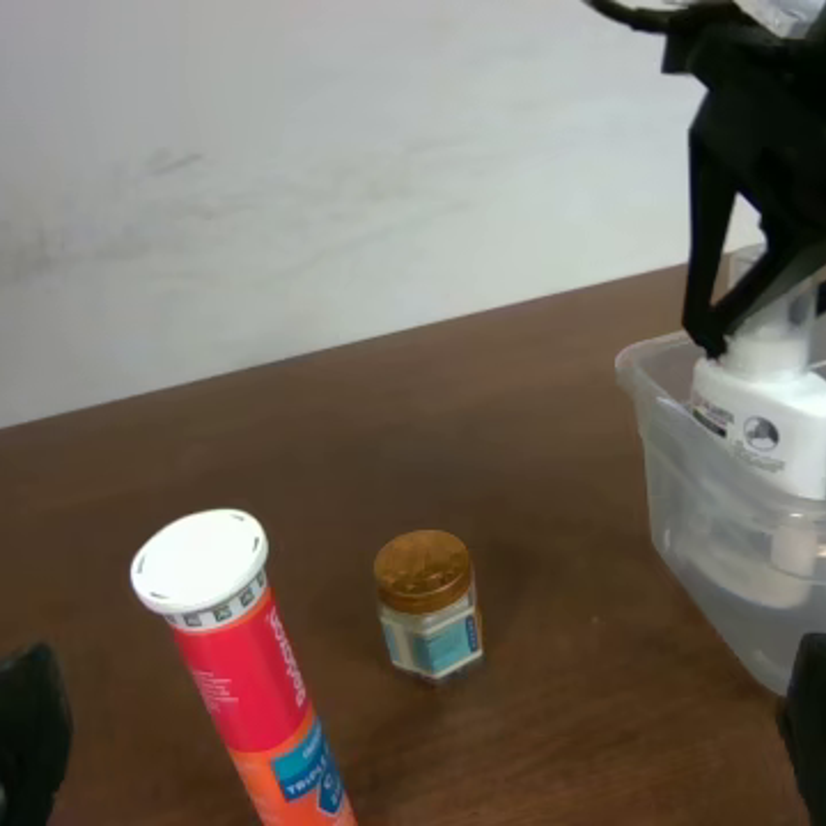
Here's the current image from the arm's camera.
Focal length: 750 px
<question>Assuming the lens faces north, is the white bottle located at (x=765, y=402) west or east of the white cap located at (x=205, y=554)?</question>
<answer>east</answer>
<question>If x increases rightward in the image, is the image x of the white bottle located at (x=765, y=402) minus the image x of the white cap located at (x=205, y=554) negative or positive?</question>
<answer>positive</answer>
